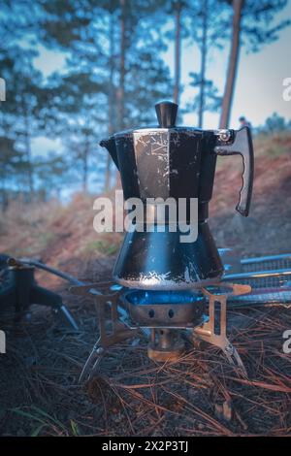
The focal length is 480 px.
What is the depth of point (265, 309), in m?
0.642
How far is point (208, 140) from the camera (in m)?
0.497
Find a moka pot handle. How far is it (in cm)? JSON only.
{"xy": [246, 153], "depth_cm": 50.4}
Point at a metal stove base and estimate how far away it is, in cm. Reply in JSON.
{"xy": [158, 333], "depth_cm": 54.8}
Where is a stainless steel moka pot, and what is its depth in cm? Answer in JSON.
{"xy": [174, 179], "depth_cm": 48.9}
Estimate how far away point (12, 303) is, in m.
0.671
